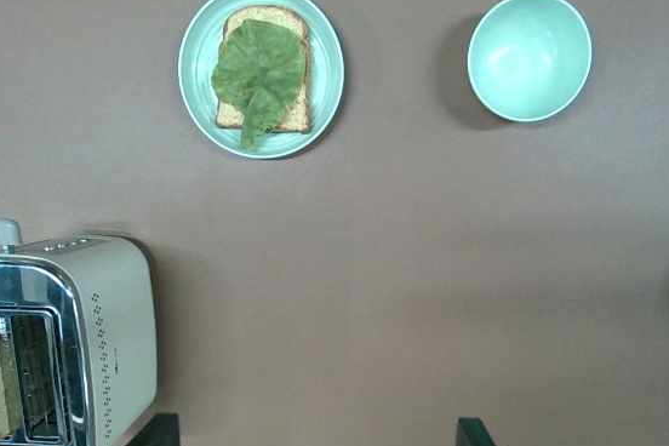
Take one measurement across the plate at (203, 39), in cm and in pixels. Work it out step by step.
True size ≈ 19.7 cm
Edge pixels: (178, 70), (343, 70)
Apparent size = 343 - 178 = 165 px
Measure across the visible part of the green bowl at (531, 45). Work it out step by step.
True size ≈ 13.3 cm
Edge pixels: (468, 56), (590, 56)
Apparent size = 590 - 468 = 122 px
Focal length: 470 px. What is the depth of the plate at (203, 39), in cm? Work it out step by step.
Distance from the camera = focal length * true size / apparent size = 470 * 19.7 / 165 = 56.1 cm
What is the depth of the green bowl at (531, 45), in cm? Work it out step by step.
Distance from the camera = focal length * true size / apparent size = 470 * 13.3 / 122 = 51.2 cm
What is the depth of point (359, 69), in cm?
57.3
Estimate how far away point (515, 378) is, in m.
0.642
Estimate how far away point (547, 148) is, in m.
0.583
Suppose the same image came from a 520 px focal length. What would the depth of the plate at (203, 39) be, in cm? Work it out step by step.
Distance from the camera = focal length * true size / apparent size = 520 * 19.7 / 165 = 62.1 cm
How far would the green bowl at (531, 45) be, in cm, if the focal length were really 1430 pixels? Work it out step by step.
Distance from the camera = focal length * true size / apparent size = 1430 * 13.3 / 122 = 155.9 cm
